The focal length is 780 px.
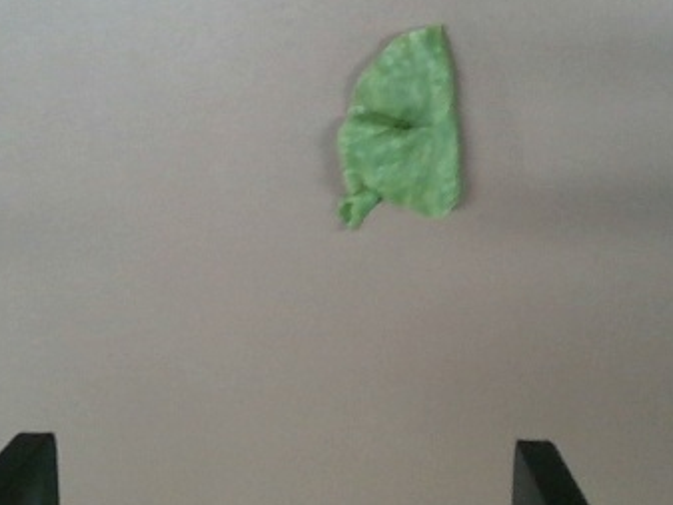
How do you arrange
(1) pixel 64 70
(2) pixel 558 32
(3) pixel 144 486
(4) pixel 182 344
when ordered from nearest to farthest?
(2) pixel 558 32
(1) pixel 64 70
(4) pixel 182 344
(3) pixel 144 486

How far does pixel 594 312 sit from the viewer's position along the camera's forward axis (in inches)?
20.00

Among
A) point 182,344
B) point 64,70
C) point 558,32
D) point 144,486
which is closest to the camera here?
point 558,32

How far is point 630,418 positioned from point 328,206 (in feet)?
0.81

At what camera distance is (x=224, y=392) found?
1.792ft

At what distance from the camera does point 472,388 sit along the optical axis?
531mm

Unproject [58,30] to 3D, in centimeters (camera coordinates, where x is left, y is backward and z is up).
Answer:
(17.6, -48.0, 14.1)

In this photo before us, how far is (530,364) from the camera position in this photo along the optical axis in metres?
0.52

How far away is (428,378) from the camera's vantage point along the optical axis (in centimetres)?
53.1

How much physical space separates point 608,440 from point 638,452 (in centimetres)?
2.2

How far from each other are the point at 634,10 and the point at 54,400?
466mm

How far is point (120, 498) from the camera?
0.58 metres

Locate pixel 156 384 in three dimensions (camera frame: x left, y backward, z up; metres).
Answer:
(0.125, -0.549, -0.091)

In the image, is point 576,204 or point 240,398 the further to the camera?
point 240,398

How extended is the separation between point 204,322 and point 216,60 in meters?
0.18

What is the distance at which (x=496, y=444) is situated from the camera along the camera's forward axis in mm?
541

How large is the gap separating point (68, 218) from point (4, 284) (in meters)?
0.07

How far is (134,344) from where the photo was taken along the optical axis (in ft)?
1.77

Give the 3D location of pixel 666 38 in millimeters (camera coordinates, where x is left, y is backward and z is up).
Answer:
(-198, -454, 128)

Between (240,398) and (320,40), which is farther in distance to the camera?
(240,398)

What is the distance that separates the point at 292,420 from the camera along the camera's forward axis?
54.8cm

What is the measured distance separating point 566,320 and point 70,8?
376 mm

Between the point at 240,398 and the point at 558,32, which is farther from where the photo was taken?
the point at 240,398
